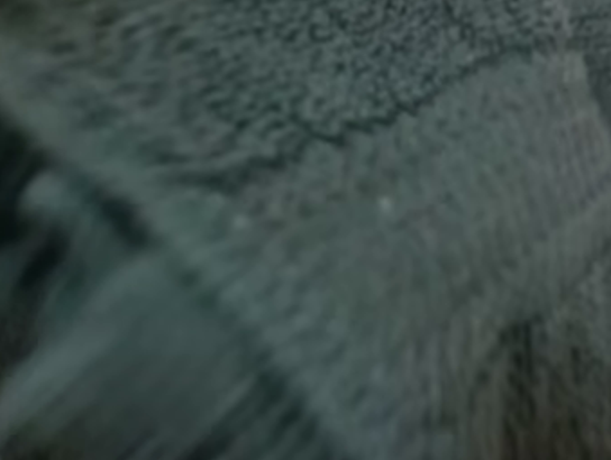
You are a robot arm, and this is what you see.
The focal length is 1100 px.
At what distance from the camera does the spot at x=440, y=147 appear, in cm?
roughly 11.6 centimeters
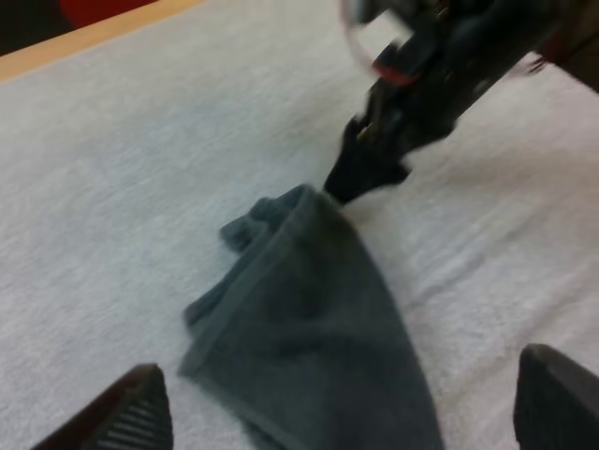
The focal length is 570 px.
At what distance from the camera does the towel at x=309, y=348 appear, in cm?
roughly 38.7 centimeters
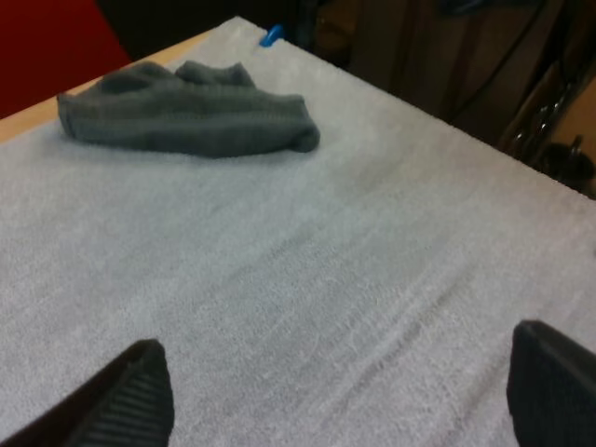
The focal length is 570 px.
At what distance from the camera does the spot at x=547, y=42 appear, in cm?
roughly 101.8 centimeters
